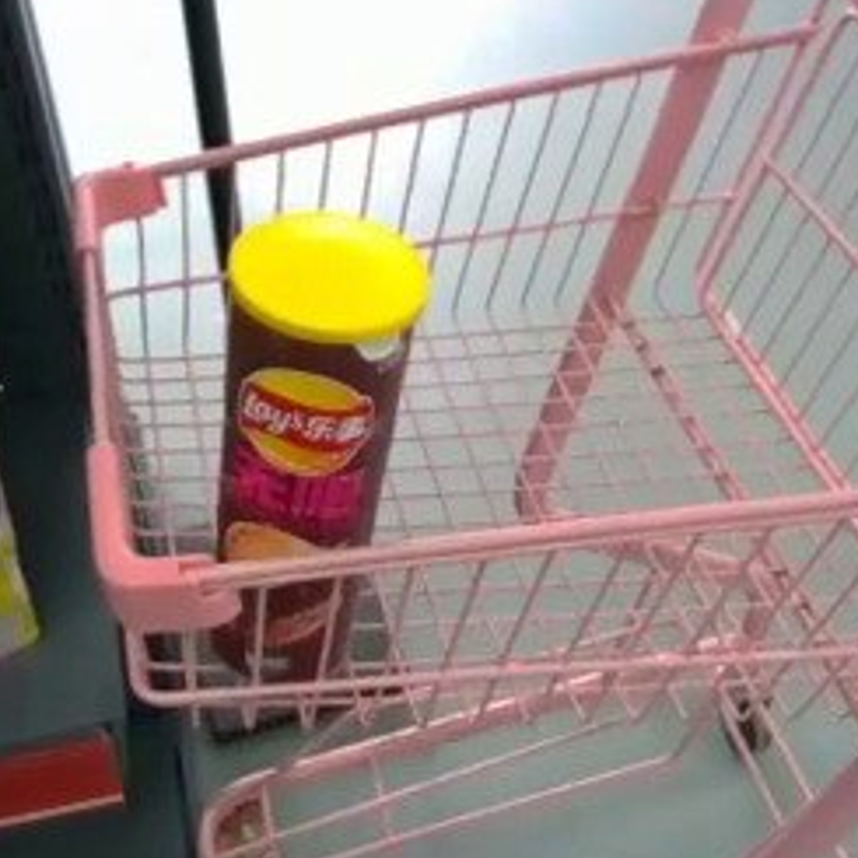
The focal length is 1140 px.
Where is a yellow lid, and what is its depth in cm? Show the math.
Position in the image: (327, 274)
Edge pixels: (229, 278), (429, 278)
Apparent size = 429 - 229 = 200 px
True size ≈ 6.8 cm
Distance from the camera = focal length * true size / apparent size = 1140 * 6.8 / 200 = 38.8 cm
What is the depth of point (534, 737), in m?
1.17
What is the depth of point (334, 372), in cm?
38.4
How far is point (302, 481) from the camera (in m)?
0.42
